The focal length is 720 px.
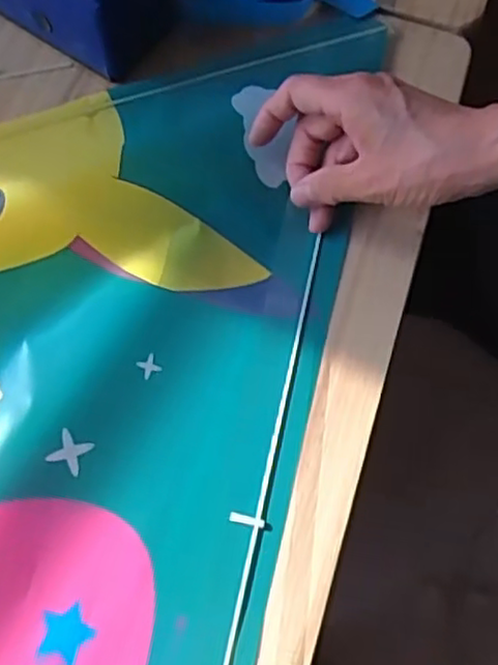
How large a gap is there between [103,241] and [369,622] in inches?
24.02

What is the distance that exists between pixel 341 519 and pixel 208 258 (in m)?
0.16

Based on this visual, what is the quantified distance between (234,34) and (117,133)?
115 millimetres

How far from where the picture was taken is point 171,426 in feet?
1.28

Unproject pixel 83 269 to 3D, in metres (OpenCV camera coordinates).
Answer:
(-0.091, -0.035, 0.396)

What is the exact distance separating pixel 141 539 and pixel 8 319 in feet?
0.44

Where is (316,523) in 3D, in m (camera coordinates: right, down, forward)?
(0.034, 0.097, 0.374)

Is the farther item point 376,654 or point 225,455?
point 376,654

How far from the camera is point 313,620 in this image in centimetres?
35.8

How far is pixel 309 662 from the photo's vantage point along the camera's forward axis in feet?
1.16

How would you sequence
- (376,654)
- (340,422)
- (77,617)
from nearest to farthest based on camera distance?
(77,617)
(340,422)
(376,654)

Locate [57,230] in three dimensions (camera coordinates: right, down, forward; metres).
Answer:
(-0.105, -0.056, 0.393)

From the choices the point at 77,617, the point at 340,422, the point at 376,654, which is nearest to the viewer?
the point at 77,617

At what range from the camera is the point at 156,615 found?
1.178 feet

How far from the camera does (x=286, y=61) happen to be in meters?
0.47

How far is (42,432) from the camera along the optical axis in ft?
1.22

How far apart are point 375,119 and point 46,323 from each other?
7.97 inches

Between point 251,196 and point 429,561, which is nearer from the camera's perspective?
point 251,196

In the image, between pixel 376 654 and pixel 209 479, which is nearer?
pixel 209 479

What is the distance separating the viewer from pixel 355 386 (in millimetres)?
396

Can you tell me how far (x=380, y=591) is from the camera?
0.84 metres

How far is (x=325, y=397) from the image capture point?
1.304ft

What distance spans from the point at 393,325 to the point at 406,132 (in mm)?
112
